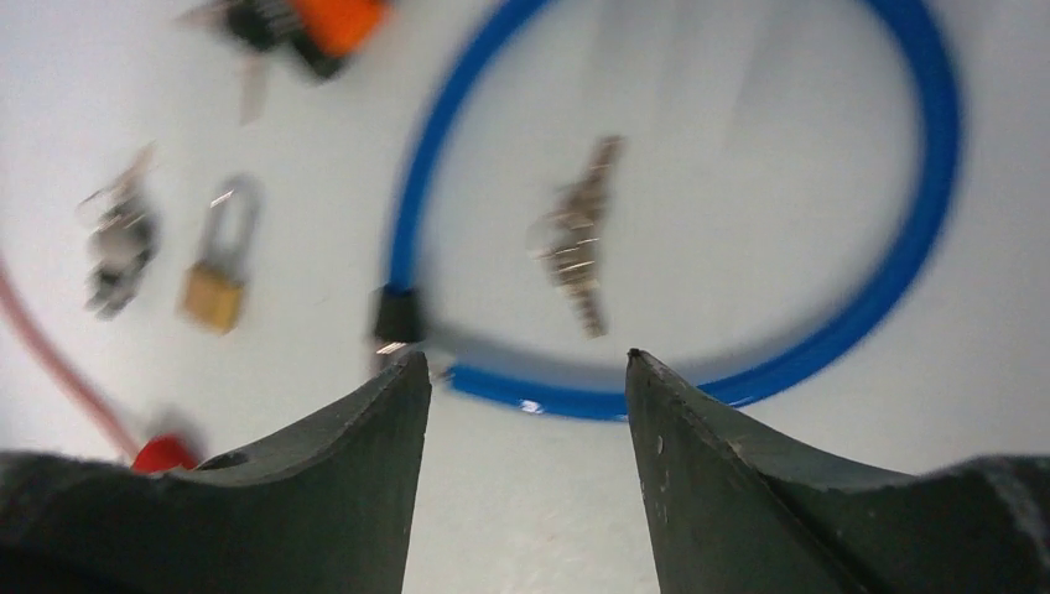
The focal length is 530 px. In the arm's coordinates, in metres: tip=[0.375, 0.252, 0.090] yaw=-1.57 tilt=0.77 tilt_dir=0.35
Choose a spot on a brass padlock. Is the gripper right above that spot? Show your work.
Brass padlock: at (213, 302)
Going straight down, the gripper lands at: (586, 310)
Error right in the picture ≈ -0.188 m
Error up in the picture ≈ -0.005 m
Picture right, in the arm's axes = (cos(yaw), sin(yaw)) = (cos(-1.57), sin(-1.57)) = (0.001, -1.000)
Picture up, in the arm's axes = (-sin(yaw), cos(yaw)) = (1.000, 0.001)
Move = error right × picture right + error up × picture up = -0.188 × (0.001, -1.000) + (-0.005) × (1.000, 0.001) = (-0.005, 0.188) m
New position = tip + move = (0.375, 0.252) + (-0.005, 0.188) = (0.370, 0.440) m
Distance to move = √((-0.005)² + 0.188²) = 0.188 m
Lined up (within 0.02 m)? 0.188 ≥ 0.02, so no
